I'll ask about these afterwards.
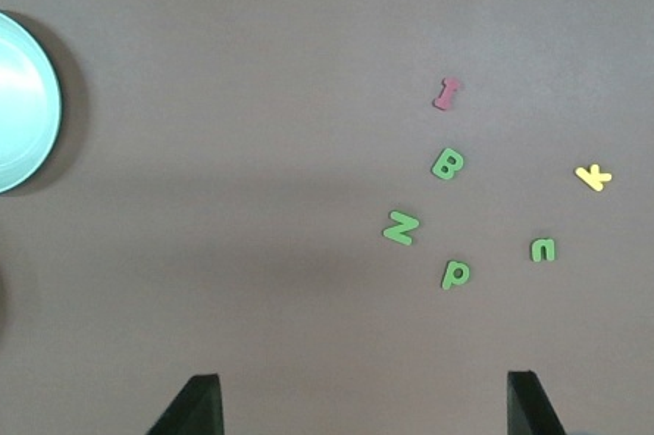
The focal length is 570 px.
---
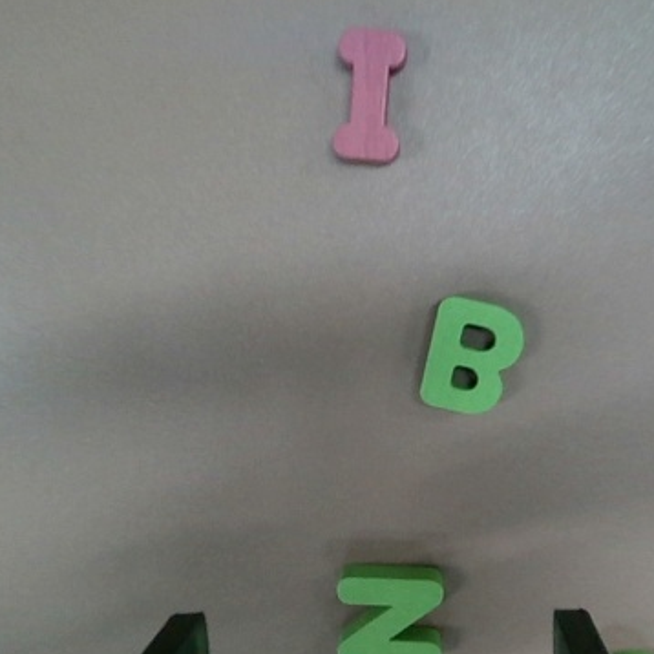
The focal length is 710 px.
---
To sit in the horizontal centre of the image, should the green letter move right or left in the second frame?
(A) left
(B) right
(A) left
